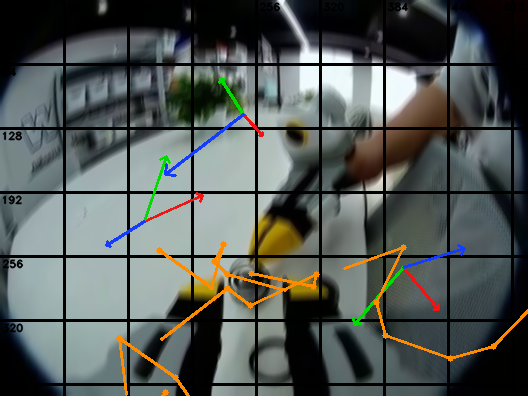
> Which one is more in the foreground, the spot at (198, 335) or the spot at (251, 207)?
the spot at (198, 335)
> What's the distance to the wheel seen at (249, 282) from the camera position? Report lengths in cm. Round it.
16 cm
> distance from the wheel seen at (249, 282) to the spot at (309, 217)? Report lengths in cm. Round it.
9 cm
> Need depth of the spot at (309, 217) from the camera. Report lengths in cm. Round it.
16 cm
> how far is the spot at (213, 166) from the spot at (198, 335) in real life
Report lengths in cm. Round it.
43 cm
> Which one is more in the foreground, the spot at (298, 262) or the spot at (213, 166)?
the spot at (298, 262)
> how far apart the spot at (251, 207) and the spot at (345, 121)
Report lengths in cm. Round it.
20 cm
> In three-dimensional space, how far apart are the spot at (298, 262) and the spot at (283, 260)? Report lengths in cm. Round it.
2 cm
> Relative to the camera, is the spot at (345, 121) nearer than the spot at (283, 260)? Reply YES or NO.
YES
